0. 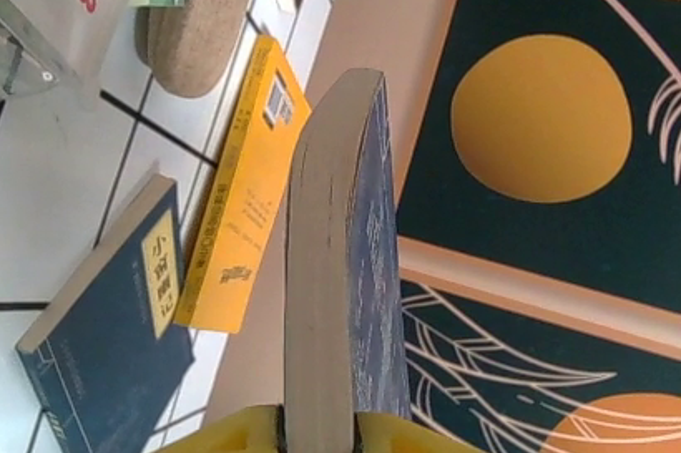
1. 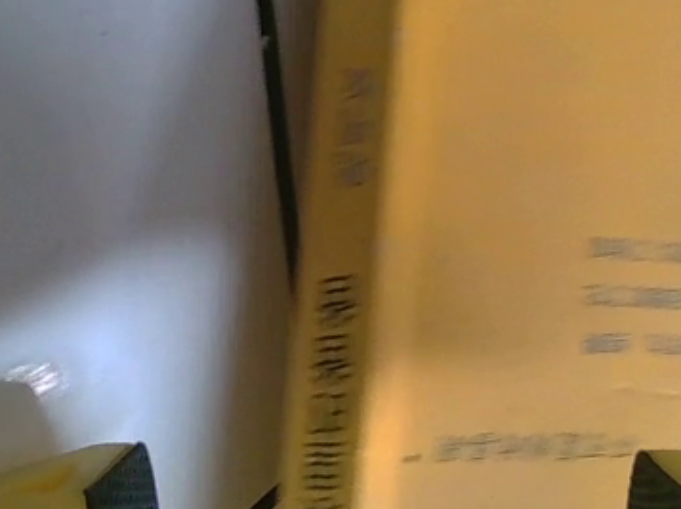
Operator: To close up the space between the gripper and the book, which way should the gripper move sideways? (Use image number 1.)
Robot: right
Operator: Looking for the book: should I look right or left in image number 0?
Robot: left
